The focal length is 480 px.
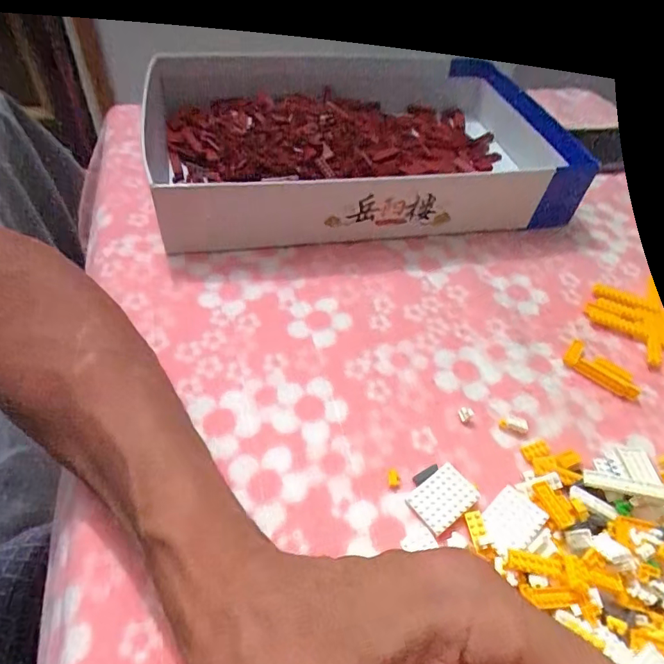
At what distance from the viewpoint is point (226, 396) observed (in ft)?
0.923

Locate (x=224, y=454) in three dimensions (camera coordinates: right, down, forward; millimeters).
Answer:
(-57, 65, 257)

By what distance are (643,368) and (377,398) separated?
19.1cm

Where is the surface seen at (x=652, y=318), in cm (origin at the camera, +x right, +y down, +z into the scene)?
(23.8, -1.0, 35.8)

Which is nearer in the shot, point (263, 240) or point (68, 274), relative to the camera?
point (68, 274)

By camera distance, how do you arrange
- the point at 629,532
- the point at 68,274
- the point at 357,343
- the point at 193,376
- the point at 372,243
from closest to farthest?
the point at 629,532 < the point at 68,274 < the point at 193,376 < the point at 357,343 < the point at 372,243

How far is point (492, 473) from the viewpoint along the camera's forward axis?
0.268 meters

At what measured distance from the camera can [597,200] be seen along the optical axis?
1.544ft

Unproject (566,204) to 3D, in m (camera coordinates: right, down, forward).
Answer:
(0.205, -0.112, 0.421)

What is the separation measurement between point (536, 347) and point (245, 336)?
0.200 metres

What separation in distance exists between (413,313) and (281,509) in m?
0.166

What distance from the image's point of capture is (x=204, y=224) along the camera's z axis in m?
0.347

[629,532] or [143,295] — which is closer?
[629,532]

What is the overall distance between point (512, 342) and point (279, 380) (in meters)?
0.165

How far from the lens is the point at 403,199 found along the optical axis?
37.3 centimetres

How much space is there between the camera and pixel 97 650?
0.643 feet

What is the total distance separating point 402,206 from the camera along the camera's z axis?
37.9 cm

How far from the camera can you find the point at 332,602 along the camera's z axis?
0.135 m

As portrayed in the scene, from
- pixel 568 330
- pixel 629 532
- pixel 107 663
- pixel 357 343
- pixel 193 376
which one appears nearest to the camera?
pixel 107 663

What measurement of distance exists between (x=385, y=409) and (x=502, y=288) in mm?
156

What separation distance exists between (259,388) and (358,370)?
0.206ft

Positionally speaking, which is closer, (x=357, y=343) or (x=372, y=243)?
(x=357, y=343)

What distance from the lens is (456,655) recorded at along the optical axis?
0.124m
